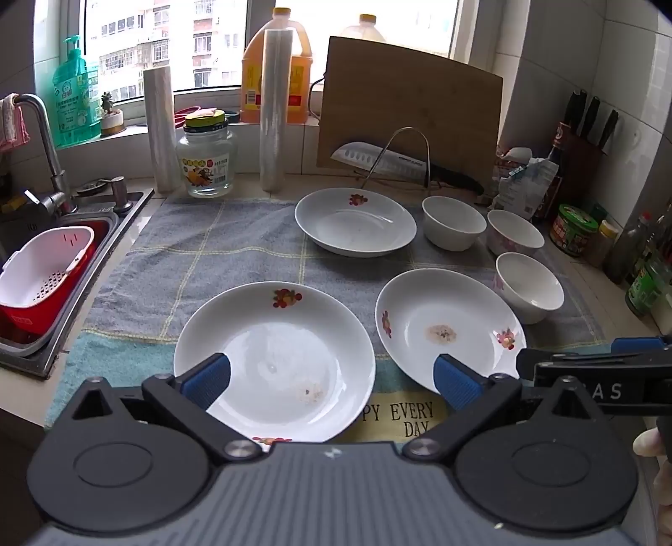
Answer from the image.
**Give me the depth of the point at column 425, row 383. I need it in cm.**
27.6 cm.

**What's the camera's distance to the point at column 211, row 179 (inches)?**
19.7 in or so.

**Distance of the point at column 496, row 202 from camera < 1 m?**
Yes

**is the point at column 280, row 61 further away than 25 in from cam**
No

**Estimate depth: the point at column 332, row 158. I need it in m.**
Close to 0.520 m.

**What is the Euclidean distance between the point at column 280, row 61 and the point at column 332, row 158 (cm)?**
My estimate is 19.7 cm.

